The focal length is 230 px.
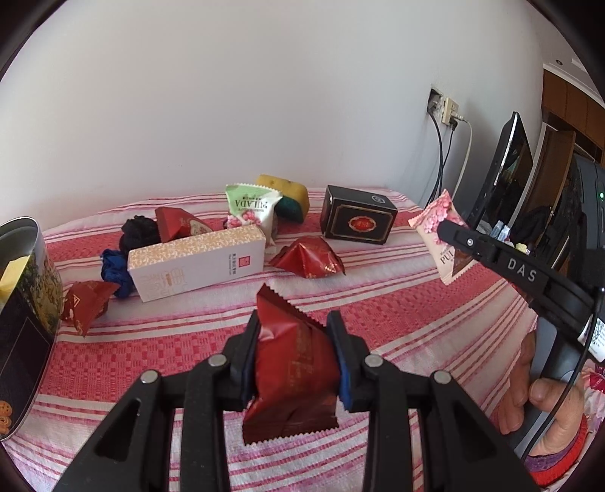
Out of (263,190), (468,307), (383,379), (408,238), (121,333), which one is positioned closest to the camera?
(383,379)

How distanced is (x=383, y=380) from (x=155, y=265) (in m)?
0.17

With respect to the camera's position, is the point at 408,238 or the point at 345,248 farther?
the point at 408,238

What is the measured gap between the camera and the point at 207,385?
65 mm

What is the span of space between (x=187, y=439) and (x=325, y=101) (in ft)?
1.45

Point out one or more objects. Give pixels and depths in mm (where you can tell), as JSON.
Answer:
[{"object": "round tin container", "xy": [27, 303]}, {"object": "green snack packet", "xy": [252, 208], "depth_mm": 211}, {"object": "red-and-white striped cloth", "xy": [397, 310], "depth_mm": 210}, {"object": "black box", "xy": [357, 220], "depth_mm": 276}, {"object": "white-and-gold box", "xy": [197, 261], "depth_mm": 177}, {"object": "yellow sponge", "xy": [291, 193], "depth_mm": 265}]

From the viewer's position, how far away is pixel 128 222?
171 millimetres

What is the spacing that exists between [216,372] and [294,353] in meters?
0.03

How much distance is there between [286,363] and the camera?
0.08 m

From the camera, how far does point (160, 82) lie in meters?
0.20

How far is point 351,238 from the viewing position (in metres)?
0.29

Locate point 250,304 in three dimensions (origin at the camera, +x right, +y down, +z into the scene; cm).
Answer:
(-3.8, 3.8, 18.9)

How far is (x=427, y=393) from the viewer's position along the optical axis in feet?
0.21

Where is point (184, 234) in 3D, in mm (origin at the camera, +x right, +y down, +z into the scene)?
(-99, -22, 189)

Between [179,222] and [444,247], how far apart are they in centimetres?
23.9

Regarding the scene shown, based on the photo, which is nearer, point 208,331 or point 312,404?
point 312,404

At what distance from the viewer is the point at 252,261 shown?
20.8 centimetres

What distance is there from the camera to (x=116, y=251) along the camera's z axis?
163 mm
